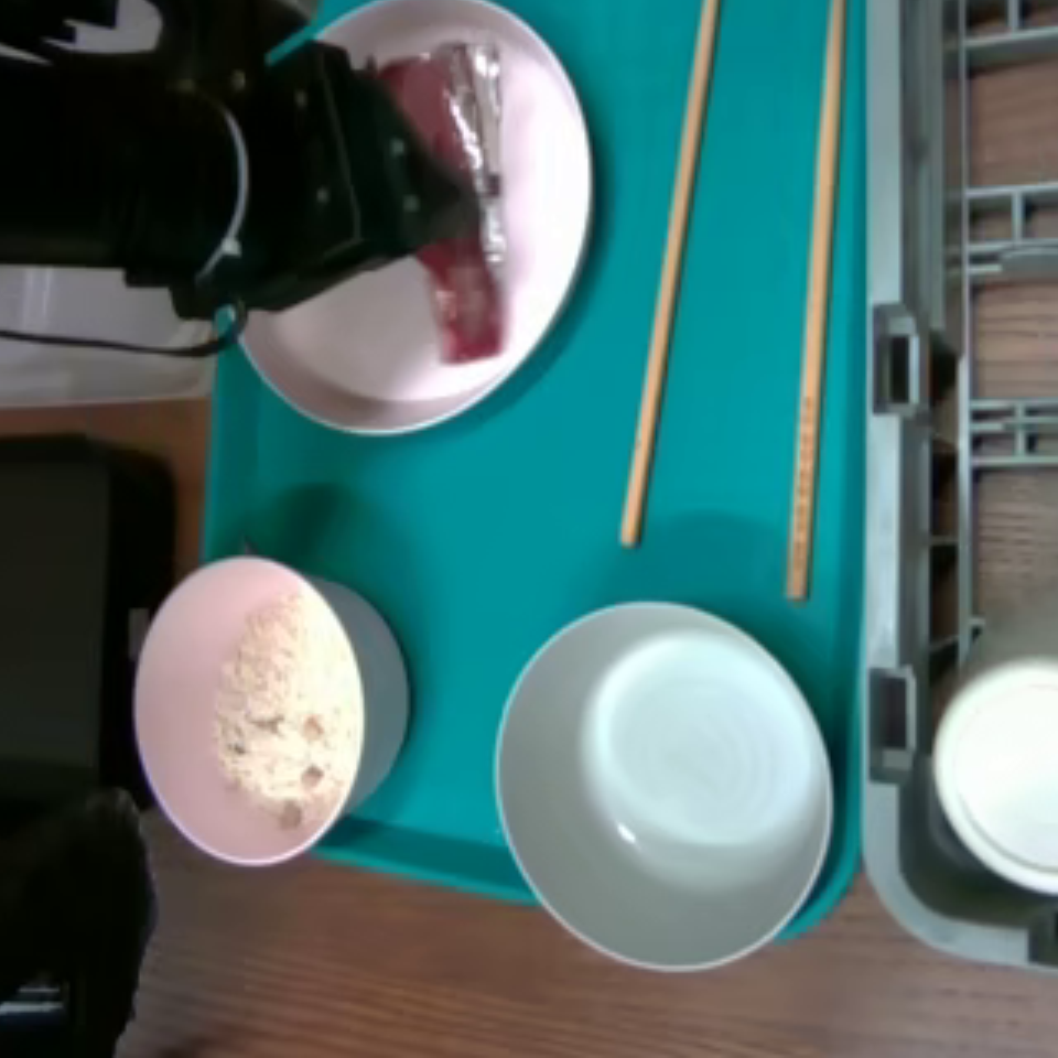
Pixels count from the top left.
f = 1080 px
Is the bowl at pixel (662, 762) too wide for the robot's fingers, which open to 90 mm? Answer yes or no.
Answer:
yes
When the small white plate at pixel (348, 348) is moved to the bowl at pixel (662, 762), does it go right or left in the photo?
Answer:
right
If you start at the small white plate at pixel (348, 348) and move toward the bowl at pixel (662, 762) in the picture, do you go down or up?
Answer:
down
